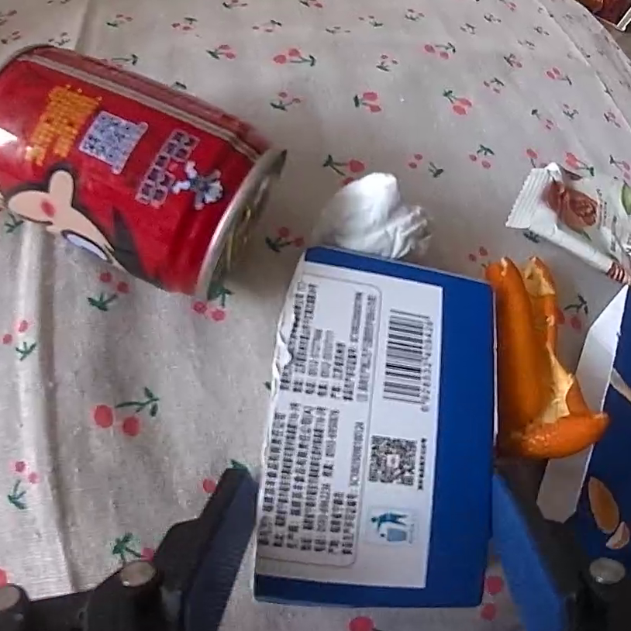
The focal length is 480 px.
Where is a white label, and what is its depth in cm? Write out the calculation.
Position in the image: (381, 432)
Endpoints: (269, 418), (436, 432)
Span in the image = √((436 - 269)² + (432 - 418)²) = 168 px
Physical span ≈ 4.0 cm
Depth = focal length · physical span / span in the image = 480 · 4.0 / 168 = 11.4 cm
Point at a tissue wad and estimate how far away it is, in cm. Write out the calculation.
Position in the image: (381, 214)
Endpoints: (325, 205), (428, 224)
Span in the image = √((428 - 325)² + (224 - 205)²) = 105 px
Physical span ≈ 2.9 cm
Depth = focal length · physical span / span in the image = 480 · 2.9 / 105 = 13.3 cm
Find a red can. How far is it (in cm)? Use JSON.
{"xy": [118, 182], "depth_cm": 9.1}
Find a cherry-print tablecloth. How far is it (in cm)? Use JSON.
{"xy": [1, 369], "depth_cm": 10.5}
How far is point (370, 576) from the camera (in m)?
0.100
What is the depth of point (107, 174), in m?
0.090
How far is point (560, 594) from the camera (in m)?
0.070
